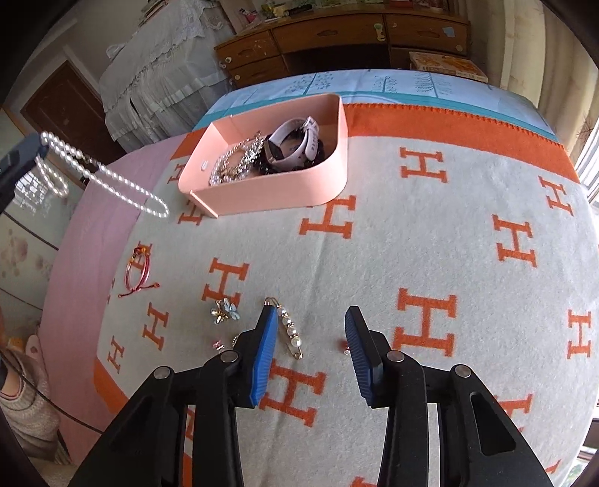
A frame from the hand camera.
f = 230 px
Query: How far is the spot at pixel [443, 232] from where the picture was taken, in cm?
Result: 16.4cm.
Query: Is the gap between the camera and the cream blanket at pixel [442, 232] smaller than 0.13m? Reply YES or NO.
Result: NO.
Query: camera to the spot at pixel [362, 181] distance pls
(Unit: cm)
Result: 20.5cm.
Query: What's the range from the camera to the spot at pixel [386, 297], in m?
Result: 0.159m.
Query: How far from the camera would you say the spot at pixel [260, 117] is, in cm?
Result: 24.6cm.
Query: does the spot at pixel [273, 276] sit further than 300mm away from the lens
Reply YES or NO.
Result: NO.
